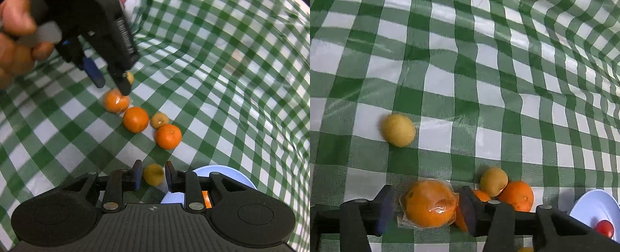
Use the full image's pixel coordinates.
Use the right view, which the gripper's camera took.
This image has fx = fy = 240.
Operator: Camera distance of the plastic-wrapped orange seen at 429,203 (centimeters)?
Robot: Maybe 14.4 centimeters.
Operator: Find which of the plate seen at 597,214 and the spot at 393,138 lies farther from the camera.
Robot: I think the plate seen at 597,214.
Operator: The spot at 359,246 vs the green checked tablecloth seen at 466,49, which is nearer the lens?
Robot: It looks like the spot at 359,246 is nearer.
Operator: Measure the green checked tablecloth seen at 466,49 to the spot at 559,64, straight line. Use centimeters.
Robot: 18.5 centimeters
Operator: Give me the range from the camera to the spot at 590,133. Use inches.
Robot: Somewhere near 13.6 inches.
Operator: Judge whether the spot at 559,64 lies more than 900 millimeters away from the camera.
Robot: No
